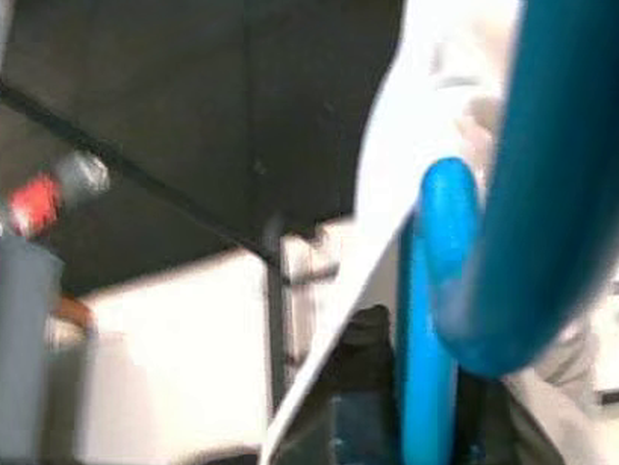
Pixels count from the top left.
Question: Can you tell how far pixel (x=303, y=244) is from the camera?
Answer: The camera is separated from pixel (x=303, y=244) by 94.7 cm.

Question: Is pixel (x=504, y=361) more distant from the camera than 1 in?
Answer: Yes.

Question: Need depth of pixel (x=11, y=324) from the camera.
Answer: In this image, the depth of pixel (x=11, y=324) is roughly 89.2 cm.

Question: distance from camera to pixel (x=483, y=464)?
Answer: The z-distance from the camera to pixel (x=483, y=464) is 6.5 cm.

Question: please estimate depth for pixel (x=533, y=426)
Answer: From the lens, pixel (x=533, y=426) is about 7.2 cm away.

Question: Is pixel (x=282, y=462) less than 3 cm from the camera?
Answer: No.

